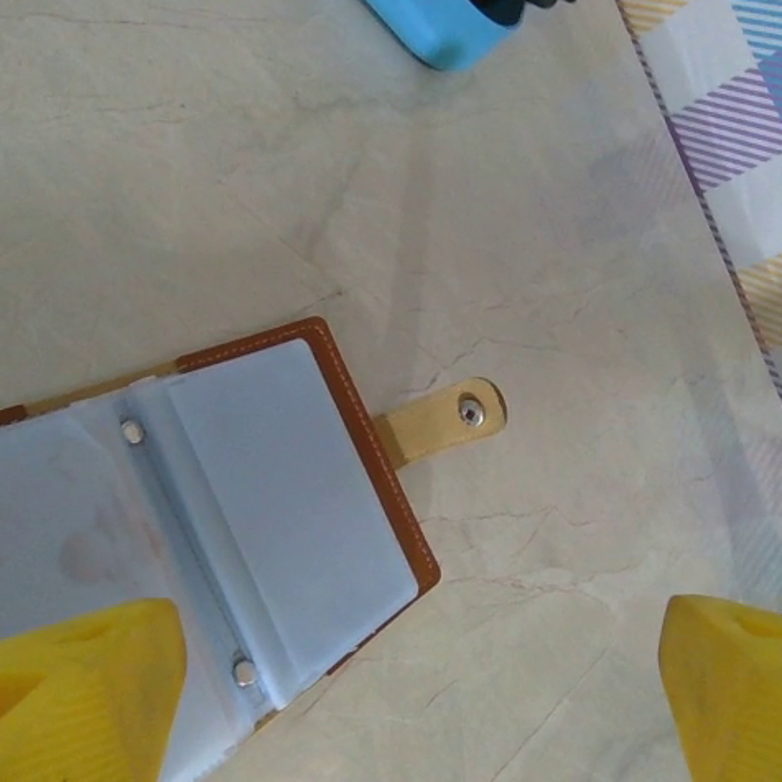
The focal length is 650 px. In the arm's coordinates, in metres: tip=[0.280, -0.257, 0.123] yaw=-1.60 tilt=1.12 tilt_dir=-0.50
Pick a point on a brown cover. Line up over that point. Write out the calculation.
Brown cover: pixel (313, 330)
Spot straight below the gripper: (131, 670)
Error right in the picture ≈ 0.038 m
Error up in the picture ≈ 0.110 m
Picture right, in the arm's axes = (cos(yaw), sin(yaw)) = (cos(-1.60), sin(-1.60)) = (-0.029, -1.000)
Picture up, in the arm's axes = (-sin(yaw), cos(yaw)) = (1.000, -0.029)
Move = error right × picture right + error up × picture up = 0.038 × (-0.029, -1.000) + 0.110 × (1.000, -0.029) = (0.109, -0.041) m
New position = tip + move = (0.280, -0.257) + (0.109, -0.041) = (0.389, -0.298) m
Length of the move = √(0.109² + (-0.041)²) = 0.116 m
Lined up already (within 0.02 m)? 0.116 ≥ 0.02, so no
